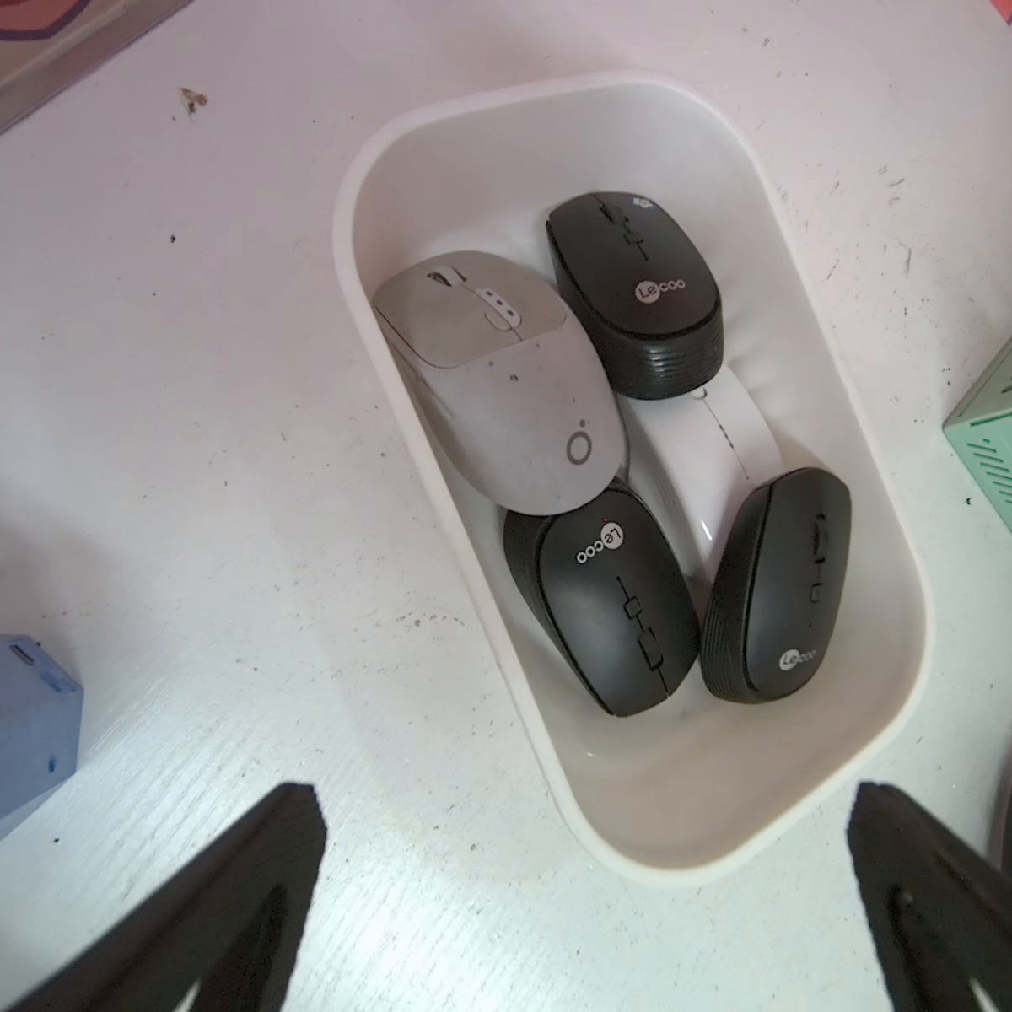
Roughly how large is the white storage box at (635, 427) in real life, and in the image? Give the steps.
Real size ≈ 25.2 cm
Edges: (495, 92), (798, 815)
Apparent size = √((798 − 495)² + (815 − 92)²) = 784 px
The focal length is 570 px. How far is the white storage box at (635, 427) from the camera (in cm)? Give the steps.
Distance from the camera = focal length × real size / apparent size = 570 × 25.2 / 784 = 18.3 cm
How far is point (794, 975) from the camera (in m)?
0.253
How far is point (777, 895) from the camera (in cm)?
25.5
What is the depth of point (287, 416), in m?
0.215
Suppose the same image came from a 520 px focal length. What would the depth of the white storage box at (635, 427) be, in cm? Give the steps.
Distance from the camera = focal length × real size / apparent size = 520 × 25.2 / 784 = 16.7 cm
